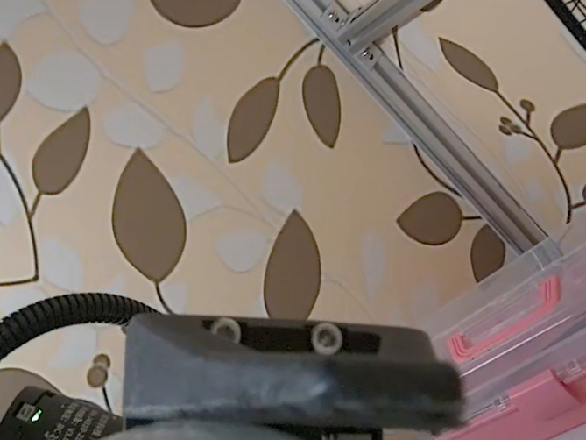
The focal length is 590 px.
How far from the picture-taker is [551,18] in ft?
2.097

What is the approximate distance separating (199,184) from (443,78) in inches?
12.85

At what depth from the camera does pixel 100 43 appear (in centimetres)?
75.0

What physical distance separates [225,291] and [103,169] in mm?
220

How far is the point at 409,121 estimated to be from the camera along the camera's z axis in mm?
873

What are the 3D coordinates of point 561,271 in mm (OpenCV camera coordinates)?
(276, 58, 678)

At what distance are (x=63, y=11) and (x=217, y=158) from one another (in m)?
0.252

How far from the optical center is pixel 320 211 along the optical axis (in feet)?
2.771

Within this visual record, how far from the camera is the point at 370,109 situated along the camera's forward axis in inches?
34.23

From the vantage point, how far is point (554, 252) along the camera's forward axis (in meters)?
0.709

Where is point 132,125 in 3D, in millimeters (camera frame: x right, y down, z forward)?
(-208, -110, 761)

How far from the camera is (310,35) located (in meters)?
0.842

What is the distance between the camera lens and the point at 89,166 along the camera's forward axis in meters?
0.742

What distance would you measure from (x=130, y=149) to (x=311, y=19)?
11.09 inches

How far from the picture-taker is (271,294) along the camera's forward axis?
822mm

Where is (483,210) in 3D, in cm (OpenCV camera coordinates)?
(26.5, -0.3, 92.0)

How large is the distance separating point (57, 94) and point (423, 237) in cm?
53.3
